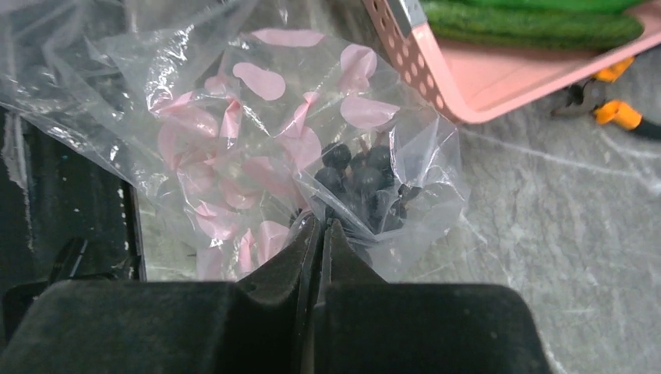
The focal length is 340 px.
**Question:** How much distance separates the camera from the point at (253, 18)? Answer in a sentence.
**Answer:** In this image, the depth of the point at (253, 18) is roughly 0.259 meters.

**Question:** How much distance separates the camera from the point at (488, 287)? Answer in a sentence.
**Answer:** In this image, the depth of the point at (488, 287) is roughly 0.034 meters.

**Question:** How much distance separates the camera from the point at (512, 323)? Answer in a sentence.
**Answer:** In this image, the depth of the point at (512, 323) is roughly 0.031 meters.

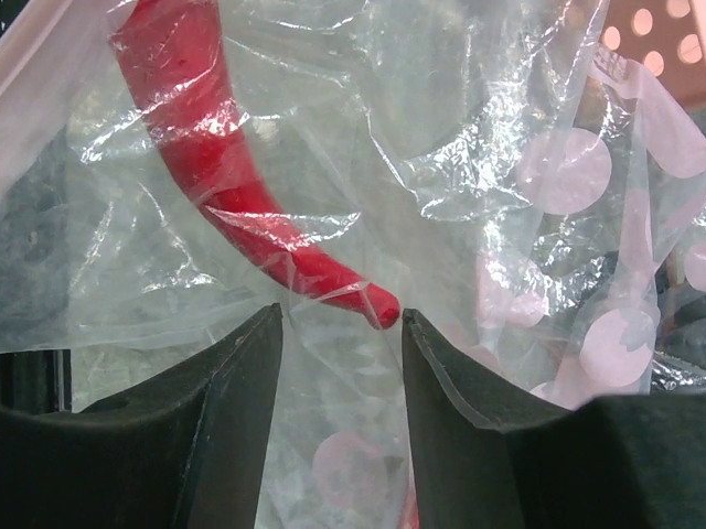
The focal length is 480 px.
**Question:** How much distance separates the camera from the point at (428, 468)? Answer in a sentence.
**Answer:** In this image, the depth of the point at (428, 468) is roughly 0.090 meters.

**Question:** How much distance separates the camera from the point at (595, 489)? Answer in a sentence.
**Answer:** In this image, the depth of the point at (595, 489) is roughly 0.034 meters.

**Question:** How much distance separates the camera from the point at (427, 428)? Answer in a sentence.
**Answer:** In this image, the depth of the point at (427, 428) is roughly 0.092 meters.

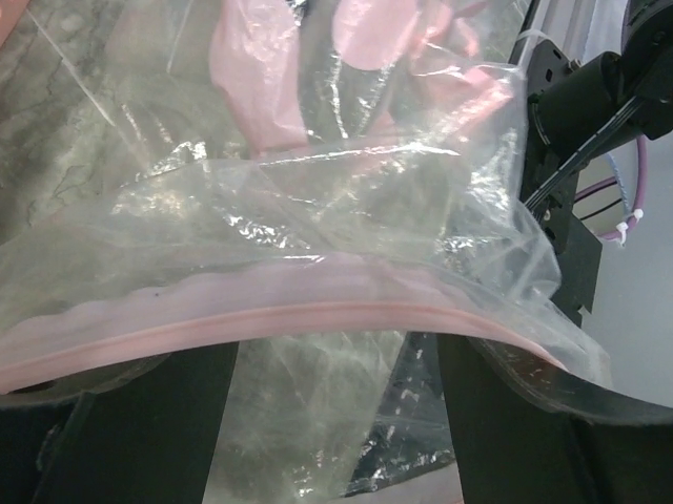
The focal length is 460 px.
**Question:** How much distance separates the camera from the point at (655, 111)? Answer in a sentence.
**Answer:** In this image, the depth of the point at (655, 111) is roughly 0.261 meters.

**Question:** How much distance separates the camera from the point at (149, 87)? Answer in a sentence.
**Answer:** In this image, the depth of the point at (149, 87) is roughly 0.205 meters.

**Question:** How much distance separates the camera from the point at (155, 337)? Answer in a sentence.
**Answer:** In this image, the depth of the point at (155, 337) is roughly 0.102 meters.

